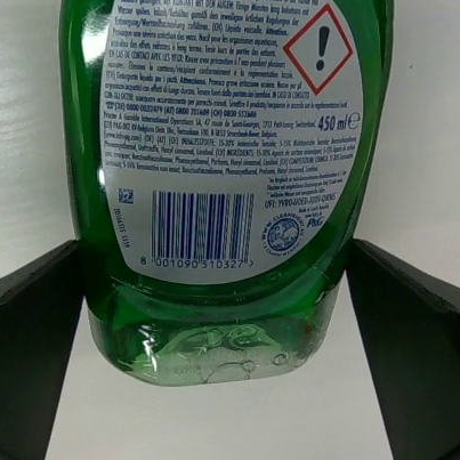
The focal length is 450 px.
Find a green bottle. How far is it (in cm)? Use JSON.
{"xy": [227, 34], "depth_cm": 9.8}
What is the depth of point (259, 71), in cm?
10.2
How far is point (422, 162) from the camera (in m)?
0.18
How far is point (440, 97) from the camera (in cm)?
17.1
